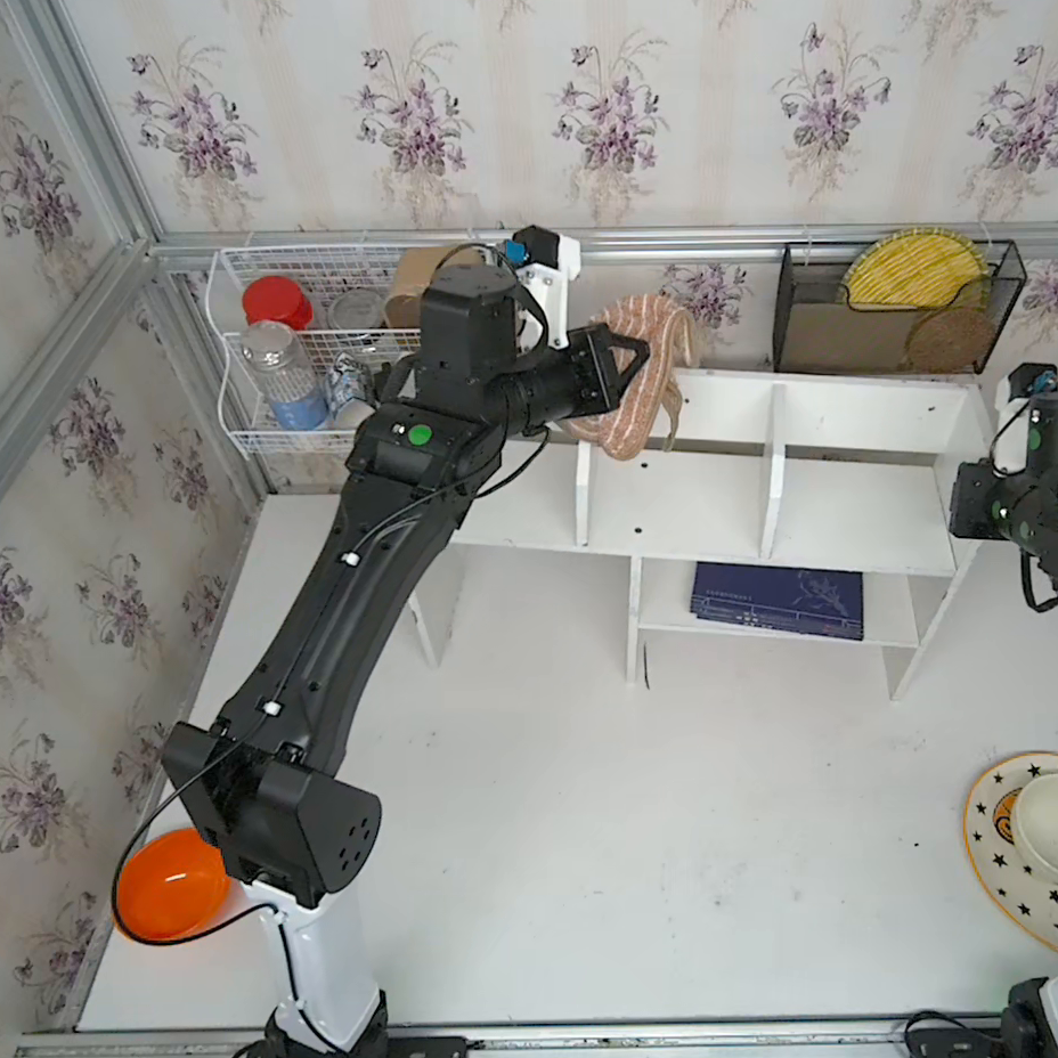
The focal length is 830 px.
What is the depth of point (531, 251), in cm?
63.6
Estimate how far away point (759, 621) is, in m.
0.917
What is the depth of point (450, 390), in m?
0.561
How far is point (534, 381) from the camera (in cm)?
61.8
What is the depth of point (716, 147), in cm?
91.8
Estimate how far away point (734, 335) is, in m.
1.091
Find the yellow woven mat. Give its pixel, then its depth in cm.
(903, 273), 96.7 cm
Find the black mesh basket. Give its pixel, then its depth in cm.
(818, 333), 97.3 cm
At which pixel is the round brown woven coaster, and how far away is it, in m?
(945, 340), 0.991 m
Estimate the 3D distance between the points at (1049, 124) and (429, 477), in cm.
80.8
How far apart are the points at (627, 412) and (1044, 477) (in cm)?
32.6
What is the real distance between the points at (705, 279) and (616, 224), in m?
0.131
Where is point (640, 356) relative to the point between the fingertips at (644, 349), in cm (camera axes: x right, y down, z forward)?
-0.4, 0.9, -1.3
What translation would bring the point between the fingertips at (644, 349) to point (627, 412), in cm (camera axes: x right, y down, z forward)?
-1.5, 5.8, -2.0
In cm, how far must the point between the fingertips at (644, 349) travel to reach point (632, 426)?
7.3
